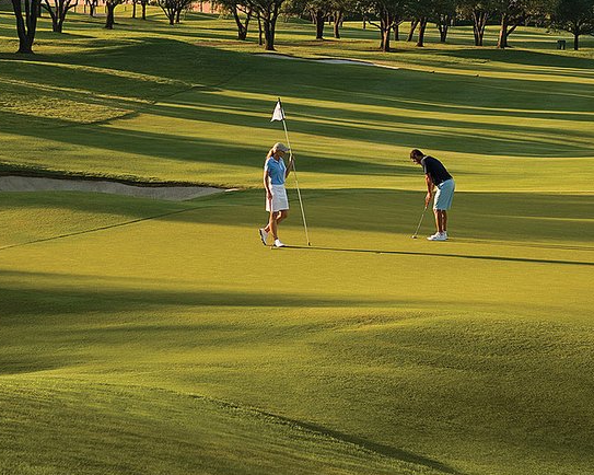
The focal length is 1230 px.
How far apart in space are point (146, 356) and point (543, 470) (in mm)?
5368

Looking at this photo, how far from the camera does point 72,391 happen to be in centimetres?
1231

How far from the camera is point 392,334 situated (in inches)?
612

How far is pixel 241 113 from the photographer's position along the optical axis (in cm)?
6840

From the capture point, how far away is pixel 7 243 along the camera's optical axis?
24.6m

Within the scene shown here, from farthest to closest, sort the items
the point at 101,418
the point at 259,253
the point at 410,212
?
the point at 410,212 > the point at 259,253 > the point at 101,418

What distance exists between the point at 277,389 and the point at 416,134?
2043 inches

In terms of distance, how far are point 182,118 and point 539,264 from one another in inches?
1791

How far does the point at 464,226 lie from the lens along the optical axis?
28.0 meters

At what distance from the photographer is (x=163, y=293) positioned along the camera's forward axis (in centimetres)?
1889

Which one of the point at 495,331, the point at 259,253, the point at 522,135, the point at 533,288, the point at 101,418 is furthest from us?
the point at 522,135

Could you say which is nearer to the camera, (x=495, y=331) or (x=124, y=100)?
(x=495, y=331)

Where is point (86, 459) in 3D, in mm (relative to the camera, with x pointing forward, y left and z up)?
(9638, 1617, -1710)

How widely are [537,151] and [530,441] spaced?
4855cm

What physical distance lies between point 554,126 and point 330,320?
182 ft

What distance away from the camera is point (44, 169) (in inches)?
1716

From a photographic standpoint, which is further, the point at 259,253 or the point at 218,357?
the point at 259,253

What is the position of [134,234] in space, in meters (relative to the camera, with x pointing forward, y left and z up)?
(25.57, 3.33, 0.06)

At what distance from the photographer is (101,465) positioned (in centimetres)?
954

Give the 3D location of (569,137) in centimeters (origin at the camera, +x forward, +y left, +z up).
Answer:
(6555, -1462, 538)

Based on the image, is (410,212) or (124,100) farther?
(124,100)

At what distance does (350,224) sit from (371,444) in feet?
52.4

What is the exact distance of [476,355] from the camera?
1477 centimetres
